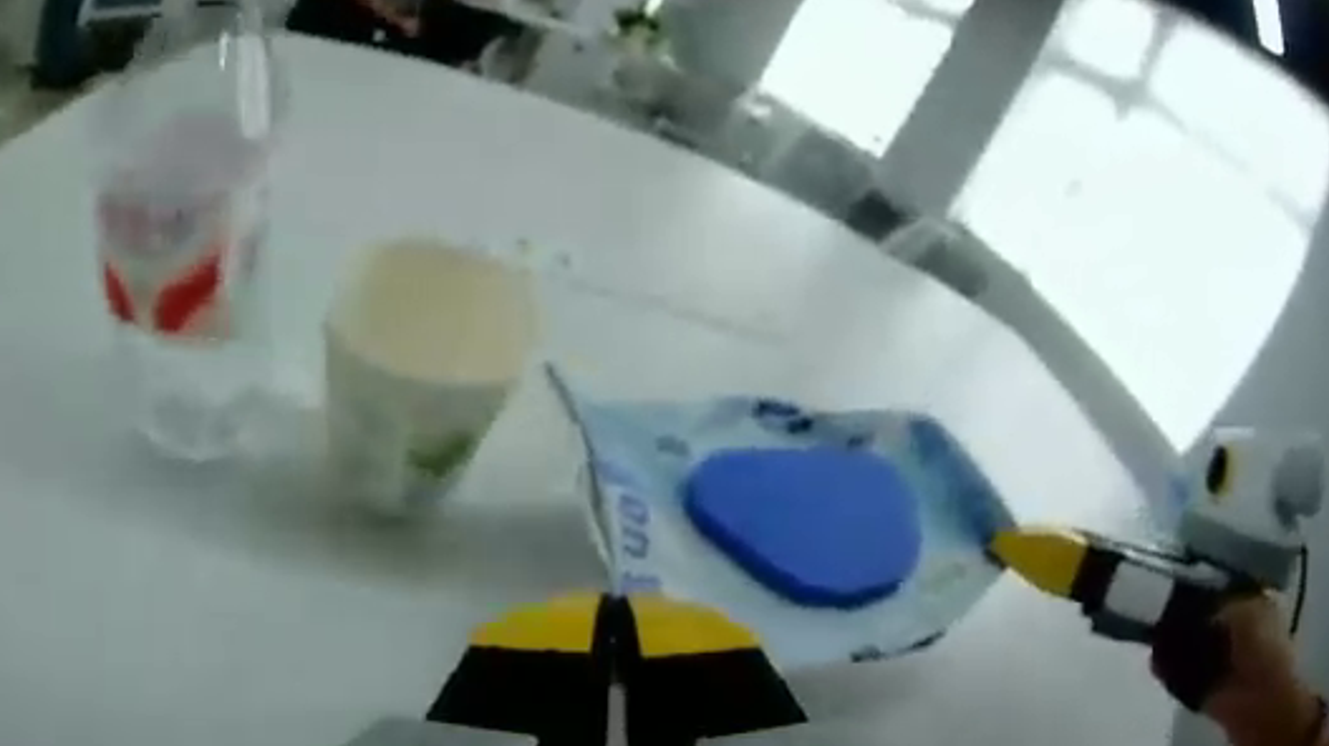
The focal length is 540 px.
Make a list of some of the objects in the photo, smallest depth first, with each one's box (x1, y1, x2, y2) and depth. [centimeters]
paper cup: [325, 242, 535, 517]; 14.0 cm
green potted plant: [613, 8, 666, 55]; 264.6 cm

